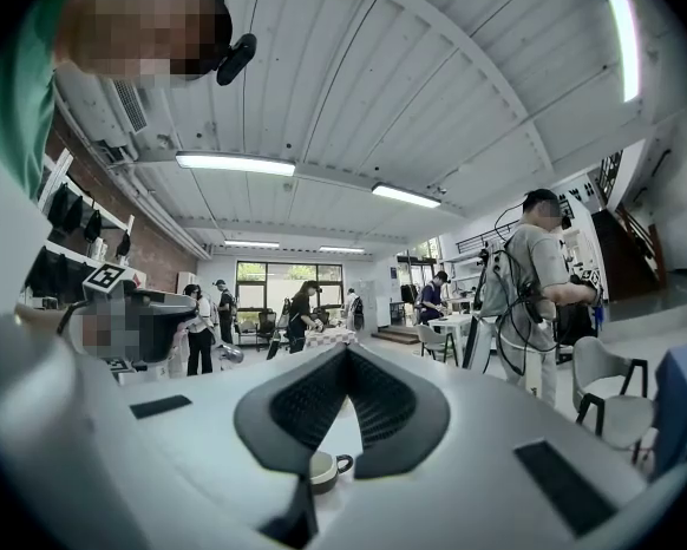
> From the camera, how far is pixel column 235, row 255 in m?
Looks like 4.50 m.
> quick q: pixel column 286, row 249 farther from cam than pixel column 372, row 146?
yep
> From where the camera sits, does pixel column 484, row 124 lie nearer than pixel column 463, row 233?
yep
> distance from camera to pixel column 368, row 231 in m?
It's roughly 4.41 m from the lens.
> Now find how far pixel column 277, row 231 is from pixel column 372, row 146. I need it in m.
Approximately 2.73 m.
